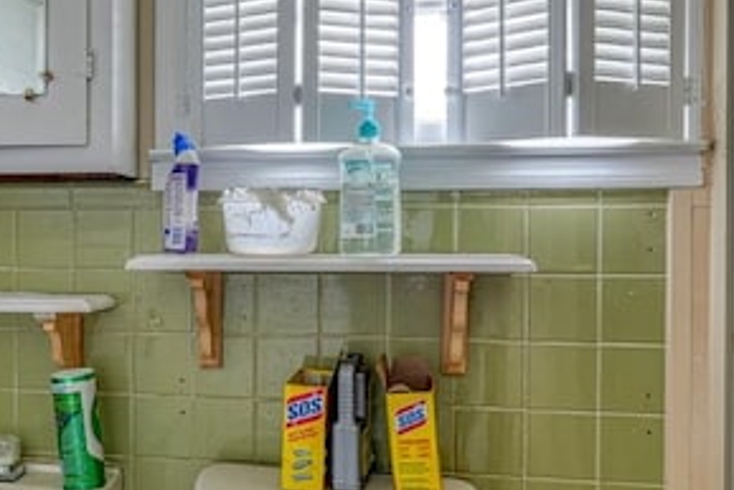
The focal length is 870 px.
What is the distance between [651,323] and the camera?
1.44 m

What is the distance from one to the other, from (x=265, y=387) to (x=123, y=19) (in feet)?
2.13

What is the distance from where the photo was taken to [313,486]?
1.30 m

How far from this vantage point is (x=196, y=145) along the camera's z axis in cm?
142

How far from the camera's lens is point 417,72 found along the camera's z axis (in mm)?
1468

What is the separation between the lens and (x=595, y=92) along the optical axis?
1362mm

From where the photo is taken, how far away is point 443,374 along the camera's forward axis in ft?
4.73

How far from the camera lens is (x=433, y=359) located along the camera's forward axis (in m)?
1.44

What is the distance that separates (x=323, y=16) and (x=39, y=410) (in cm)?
82

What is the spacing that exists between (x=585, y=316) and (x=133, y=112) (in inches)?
31.5

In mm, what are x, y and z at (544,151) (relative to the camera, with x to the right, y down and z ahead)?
(268, -146, 1412)

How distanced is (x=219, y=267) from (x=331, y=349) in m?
0.27

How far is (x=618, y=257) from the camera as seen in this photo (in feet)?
4.73

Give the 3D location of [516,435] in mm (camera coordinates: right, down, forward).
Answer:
(231, 304, 1446)

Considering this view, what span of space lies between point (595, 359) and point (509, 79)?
459 millimetres

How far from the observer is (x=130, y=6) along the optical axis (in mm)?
1394

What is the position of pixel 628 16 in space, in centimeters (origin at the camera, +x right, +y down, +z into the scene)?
(38, -34, 138)

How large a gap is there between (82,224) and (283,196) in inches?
15.3
